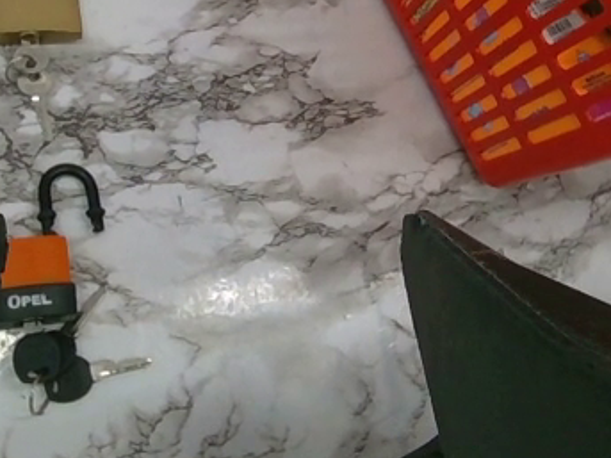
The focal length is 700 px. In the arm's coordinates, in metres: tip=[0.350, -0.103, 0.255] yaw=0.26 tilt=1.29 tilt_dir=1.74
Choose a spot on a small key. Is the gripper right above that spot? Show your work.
Small key: at (73, 385)
Where the gripper would land: (85, 349)
Error right in the image: about -0.005 m
Error up in the image: about -0.018 m
Image right, in the arm's axes = (cos(yaw), sin(yaw)) = (cos(0.26), sin(0.26)) = (0.966, 0.257)
Image up, in the arm's axes = (-sin(yaw), cos(yaw)) = (-0.257, 0.966)
Move = error right * image right + error up * image up = -0.005 * (0.966, 0.257) + (-0.018) * (-0.257, 0.966) = (0.000, -0.019) m
Target = tip + move = (0.350, -0.103) + (0.000, -0.019) = (0.350, -0.122) m
Distance to move = sqrt(0.000^2 + (-0.019)^2) = 0.019 m
Lined up (within 0.02 m)? 0.019 < 0.02, so yes
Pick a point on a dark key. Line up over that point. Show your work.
Dark key: at (41, 355)
Where the gripper would land: (85, 349)
Error right in the image: about -0.022 m
Error up in the image: about -0.005 m
Image right, in the arm's axes = (cos(yaw), sin(yaw)) = (cos(0.26), sin(0.26)) = (0.966, 0.257)
Image up, in the arm's axes = (-sin(yaw), cos(yaw)) = (-0.257, 0.966)
Move = error right * image right + error up * image up = -0.022 * (0.966, 0.257) + (-0.005) * (-0.257, 0.966) = (-0.020, -0.010) m
Target = tip + move = (0.350, -0.103) + (-0.020, -0.010) = (0.330, -0.113) m
Distance to move = sqrt((-0.020)^2 + (-0.010)^2) = 0.022 m
Lined up to begin with (within 0.02 m)? 0.022 >= 0.02, so no
